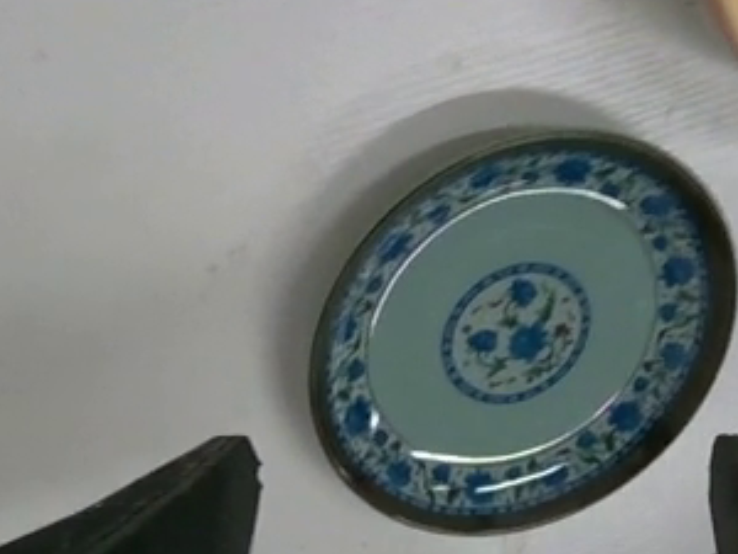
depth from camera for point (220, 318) 294mm
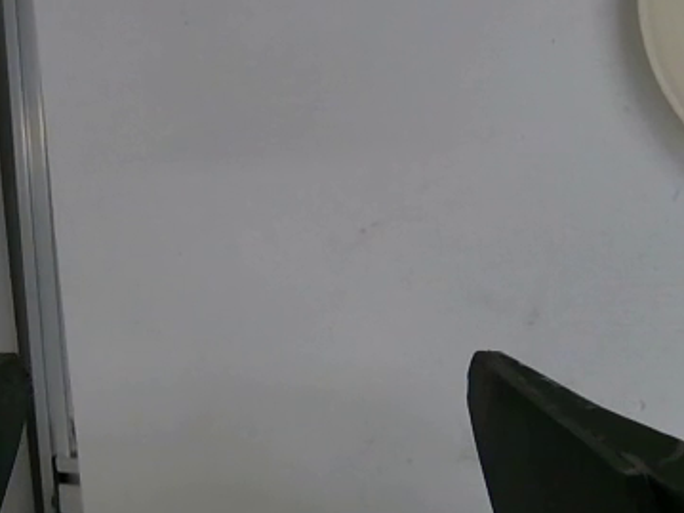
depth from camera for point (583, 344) 371mm
